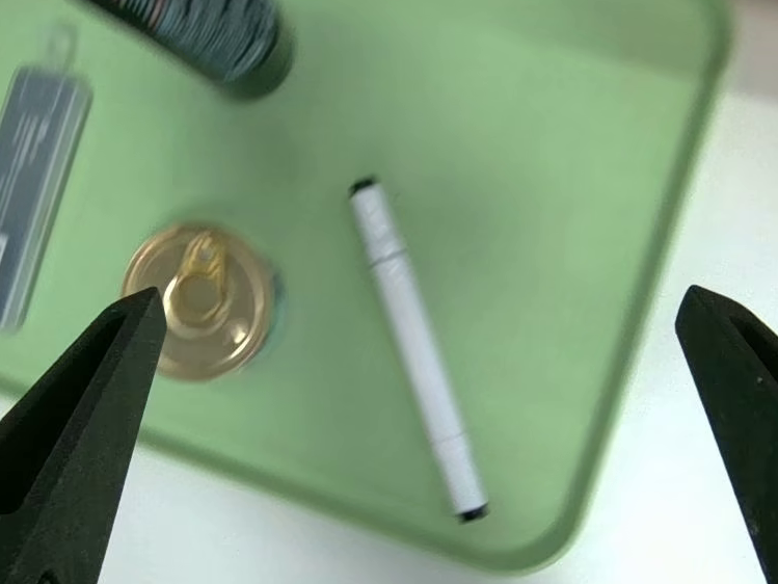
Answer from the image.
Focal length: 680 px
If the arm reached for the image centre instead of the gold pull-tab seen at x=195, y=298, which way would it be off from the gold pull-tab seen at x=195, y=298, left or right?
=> right
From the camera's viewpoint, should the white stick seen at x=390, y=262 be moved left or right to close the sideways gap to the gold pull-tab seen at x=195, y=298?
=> left
